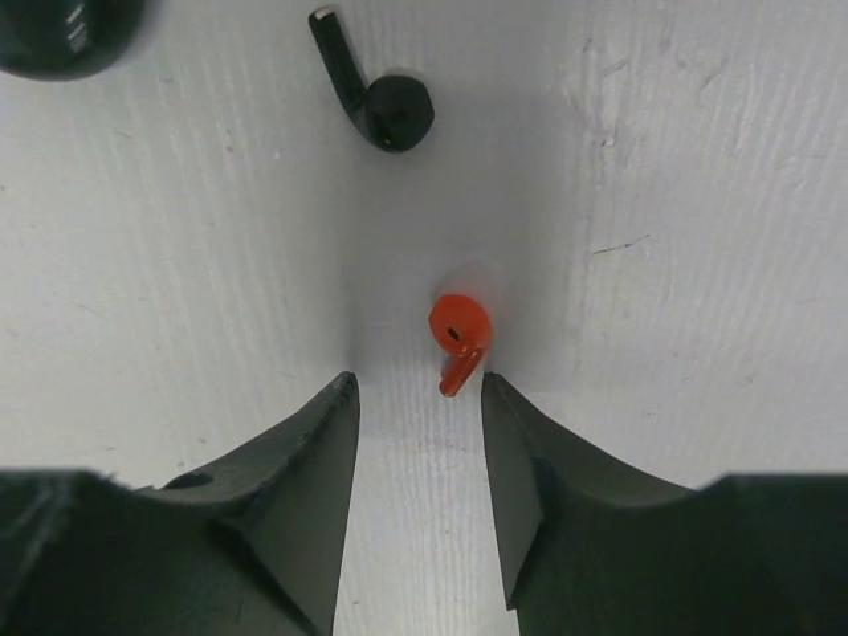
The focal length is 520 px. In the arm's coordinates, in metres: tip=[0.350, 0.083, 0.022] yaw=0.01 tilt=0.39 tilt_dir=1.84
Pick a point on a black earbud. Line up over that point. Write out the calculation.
Black earbud: at (378, 96)
Spot straight below the gripper: (422, 375)
Offset right in the image ≈ -0.009 m
Offset up in the image ≈ 0.077 m
Image right, in the arm's axes = (cos(yaw), sin(yaw)) = (cos(0.01), sin(0.01)) = (1.000, 0.010)
Image up, in the arm's axes = (-sin(yaw), cos(yaw)) = (-0.010, 1.000)
Move = offset right × image right + offset up × image up = -0.009 × (1.000, 0.010) + 0.077 × (-0.010, 1.000) = (-0.010, 0.077) m
Goal = tip + move = (0.350, 0.083) + (-0.010, 0.077) = (0.340, 0.160) m
Distance to move = √((-0.010)² + 0.077²) = 0.078 m
Lined up before moving (within 0.02 m)? 0.078 ≥ 0.02, so no
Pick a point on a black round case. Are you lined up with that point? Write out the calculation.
Black round case: at (53, 24)
Spot straight below the gripper: (422, 375)
Offset right in the image ≈ -0.069 m
Offset up in the image ≈ 0.090 m
Image right, in the arm's axes = (cos(yaw), sin(yaw)) = (cos(0.01), sin(0.01)) = (1.000, 0.010)
Image up, in the arm's axes = (-sin(yaw), cos(yaw)) = (-0.010, 1.000)
Move = offset right × image right + offset up × image up = -0.069 × (1.000, 0.010) + 0.090 × (-0.010, 1.000) = (-0.070, 0.089) m
Goal = tip + move = (0.350, 0.083) + (-0.070, 0.089) = (0.280, 0.172) m
Distance to move = √((-0.070)² + 0.089²) = 0.113 m
Lined up (within 0.02 m)? 0.113 ≥ 0.02, so no
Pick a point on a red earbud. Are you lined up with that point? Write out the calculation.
Red earbud: at (460, 338)
Spot straight below the gripper: (422, 375)
Offset right in the image ≈ 0.010 m
Offset up in the image ≈ 0.018 m
Image right, in the arm's axes = (cos(yaw), sin(yaw)) = (cos(0.01), sin(0.01)) = (1.000, 0.010)
Image up, in the arm's axes = (-sin(yaw), cos(yaw)) = (-0.010, 1.000)
Move = offset right × image right + offset up × image up = 0.010 × (1.000, 0.010) + 0.018 × (-0.010, 1.000) = (0.010, 0.018) m
Goal = tip + move = (0.350, 0.083) + (0.010, 0.018) = (0.360, 0.101) m
Distance to move = √(0.010² + 0.018²) = 0.021 m
Lined up (within 0.02 m)? 0.021 ≥ 0.02, so no
